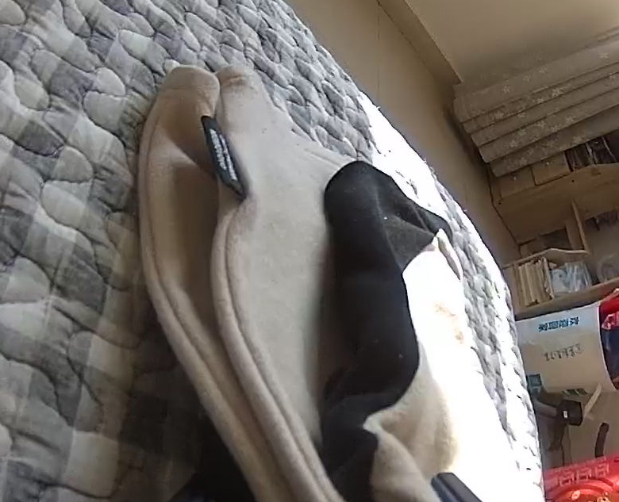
Question: Find the difference in distance from the camera, the point at [617, 480] versus the point at [143, 268]. Use a full sentence.
Answer: Along the optical axis, the point at [617, 480] is offset behind the point at [143, 268] by 1.22 m.

Question: Find the difference in distance from the camera, the point at [539, 108] versus the point at [266, 467]. Use a full sentence.
Answer: Along the optical axis, the point at [539, 108] is offset behind the point at [266, 467] by 2.01 m.

Question: Find the difference in distance from the camera, the point at [570, 105] versus the point at [222, 225]. Use a full sentence.
Answer: Along the optical axis, the point at [570, 105] is offset behind the point at [222, 225] by 1.93 m.

Question: I want to know how far the point at [570, 105] is from the point at [539, 108]. Use a full sentence.
Answer: The real-world distance between the point at [570, 105] and the point at [539, 108] is approximately 0.13 m.

Question: Checking: how far is the point at [551, 197] from my camera right now? Use a full sentence.
Answer: In this image, the depth of the point at [551, 197] is roughly 2.31 m.

Question: Please give distance of the point at [143, 268] from the point at [222, 225]. Use a full sentence.
Answer: A straight line from the point at [143, 268] to the point at [222, 225] would be 0.04 m long.

